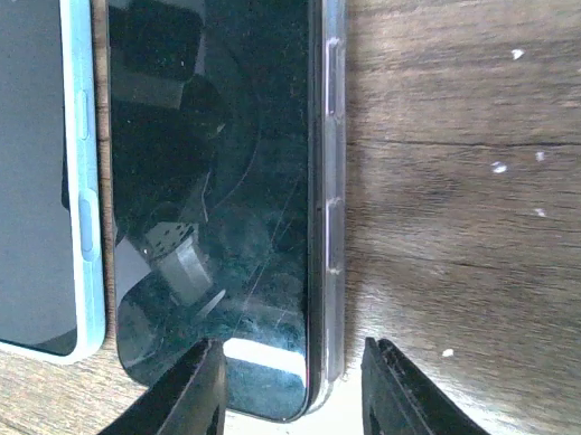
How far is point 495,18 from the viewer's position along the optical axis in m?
0.104

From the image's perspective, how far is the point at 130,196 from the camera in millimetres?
138

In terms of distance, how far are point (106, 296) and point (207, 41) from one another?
106 mm

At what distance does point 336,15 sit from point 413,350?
0.092m

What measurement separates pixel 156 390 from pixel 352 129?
3.30 inches

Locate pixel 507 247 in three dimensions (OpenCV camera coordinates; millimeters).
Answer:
(54, 7, 108)

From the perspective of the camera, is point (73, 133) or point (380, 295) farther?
point (73, 133)

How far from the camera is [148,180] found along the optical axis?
13.4 cm

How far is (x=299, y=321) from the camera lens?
0.115 meters

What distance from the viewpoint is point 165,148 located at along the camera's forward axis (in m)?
0.130

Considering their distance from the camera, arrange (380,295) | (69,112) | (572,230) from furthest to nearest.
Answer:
(69,112)
(380,295)
(572,230)

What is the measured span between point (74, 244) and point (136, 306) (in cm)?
4.0

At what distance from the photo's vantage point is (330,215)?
0.114 metres

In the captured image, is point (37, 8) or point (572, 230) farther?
point (37, 8)

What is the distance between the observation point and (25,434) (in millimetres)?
205

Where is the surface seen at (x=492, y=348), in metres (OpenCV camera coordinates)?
(0.051, 0.033, 0.111)

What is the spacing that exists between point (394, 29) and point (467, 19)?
0.018m

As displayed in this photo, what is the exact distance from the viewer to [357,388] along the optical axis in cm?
12.9

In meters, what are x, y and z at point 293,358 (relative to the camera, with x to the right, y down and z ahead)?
(0.001, 0.037, 0.117)

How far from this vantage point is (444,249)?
0.375ft

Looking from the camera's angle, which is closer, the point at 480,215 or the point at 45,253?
the point at 480,215

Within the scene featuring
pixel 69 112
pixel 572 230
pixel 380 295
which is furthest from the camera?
pixel 69 112

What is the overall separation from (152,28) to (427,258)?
0.340 ft
